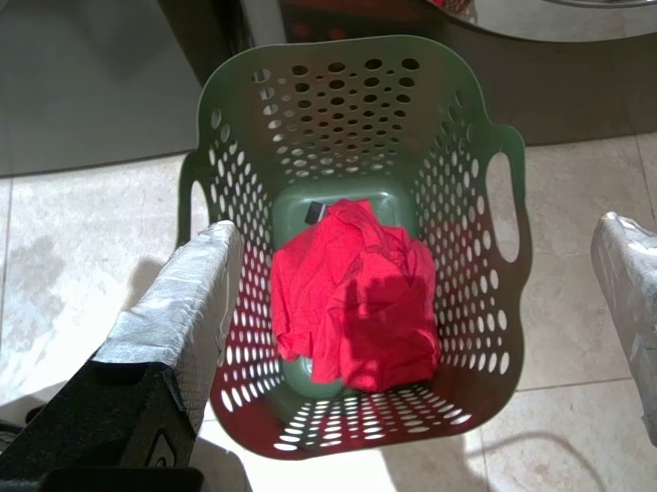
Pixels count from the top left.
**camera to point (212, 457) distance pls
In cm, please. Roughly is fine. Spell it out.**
Sixty-five centimetres

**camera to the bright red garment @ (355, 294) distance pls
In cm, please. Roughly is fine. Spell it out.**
Sixty-two centimetres

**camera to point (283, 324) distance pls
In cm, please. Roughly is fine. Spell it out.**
Sixty-six centimetres

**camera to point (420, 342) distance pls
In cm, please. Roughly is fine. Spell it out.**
Sixty-two centimetres

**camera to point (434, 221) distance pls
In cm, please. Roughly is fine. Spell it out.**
Sixty-three centimetres

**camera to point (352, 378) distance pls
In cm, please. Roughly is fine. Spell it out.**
Sixty-three centimetres

